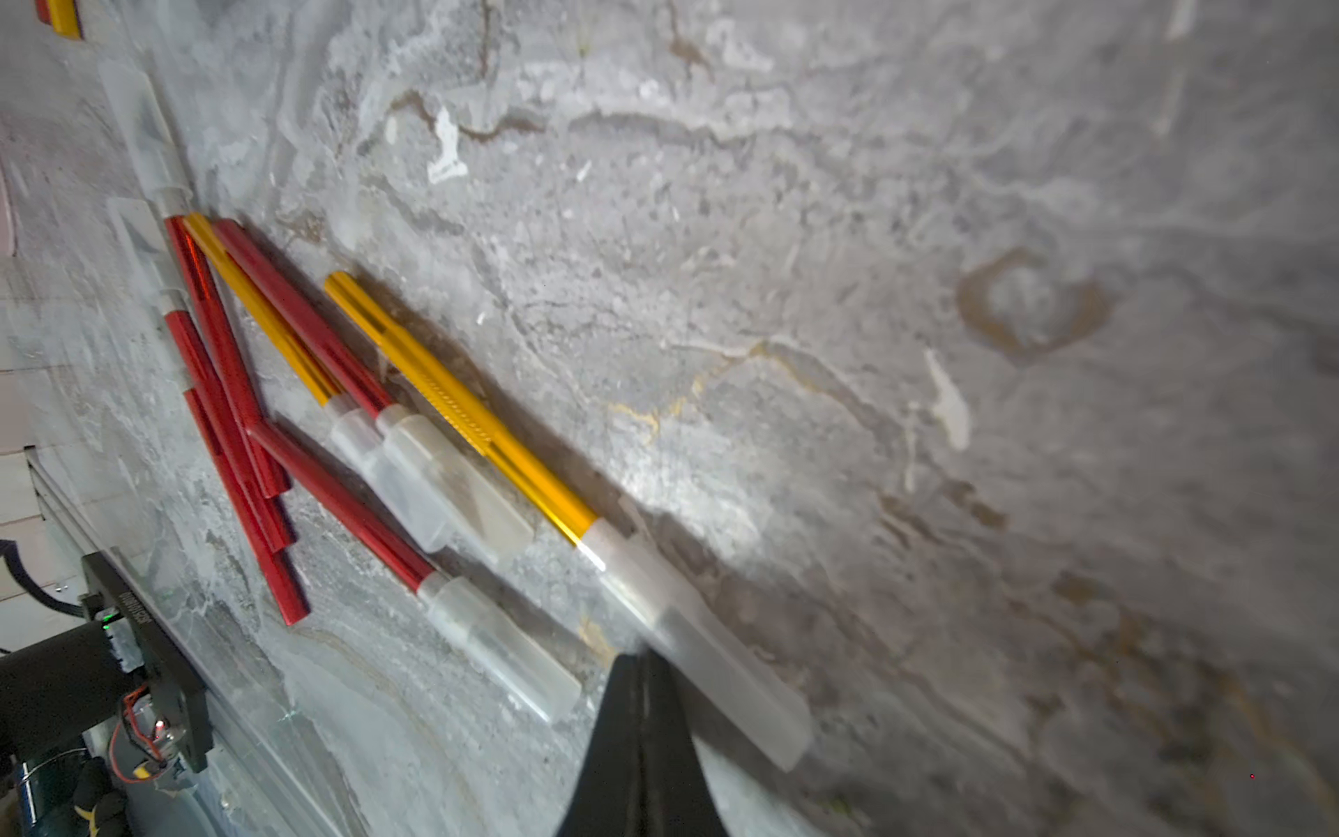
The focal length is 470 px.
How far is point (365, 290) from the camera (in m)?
0.125
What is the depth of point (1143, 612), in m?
0.057
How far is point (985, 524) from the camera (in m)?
0.064
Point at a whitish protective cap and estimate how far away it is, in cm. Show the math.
Pixel: (685, 632)
Edge pixels: (673, 665), (718, 620)
Size in the image = sqrt((718 - 673)^2 + (665 - 620)^2) = 64 px
Physical size ≈ 1.1 cm
Distance = focal length * physical size / size in the image = 470 * 1.1 / 64 = 8.1 cm
